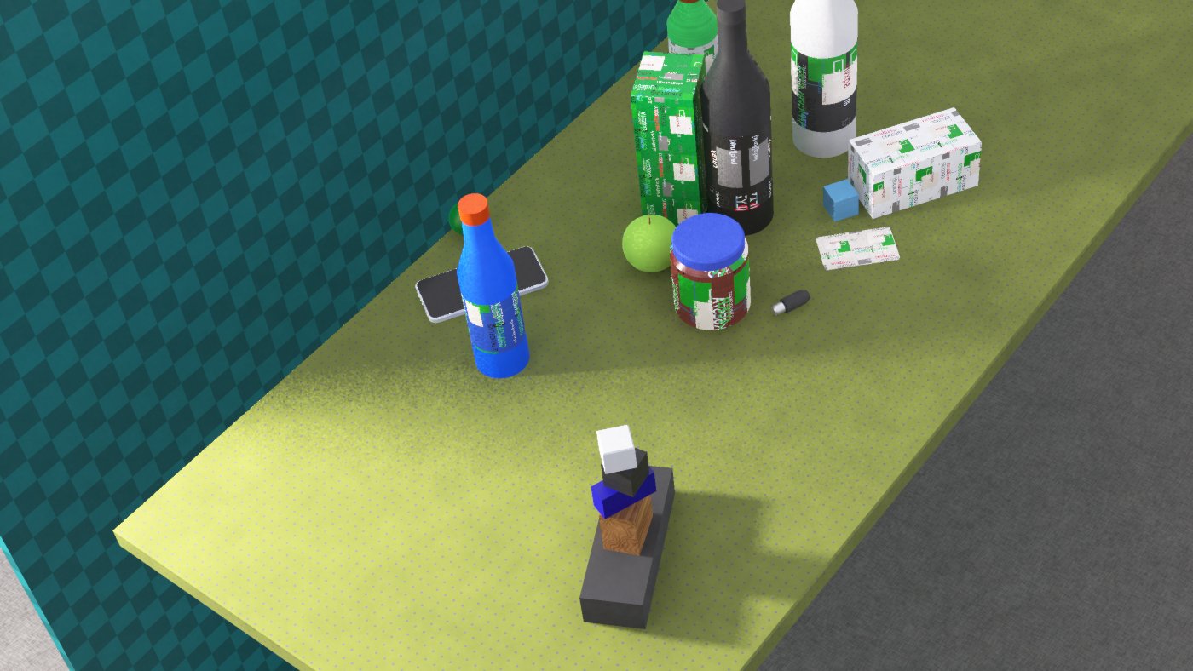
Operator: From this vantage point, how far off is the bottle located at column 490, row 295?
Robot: 187 centimetres
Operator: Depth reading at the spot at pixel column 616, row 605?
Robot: 170 centimetres
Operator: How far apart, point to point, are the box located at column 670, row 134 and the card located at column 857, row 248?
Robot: 25 centimetres
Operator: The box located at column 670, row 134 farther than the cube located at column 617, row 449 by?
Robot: 35 centimetres
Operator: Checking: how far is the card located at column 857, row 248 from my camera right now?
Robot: 204 centimetres
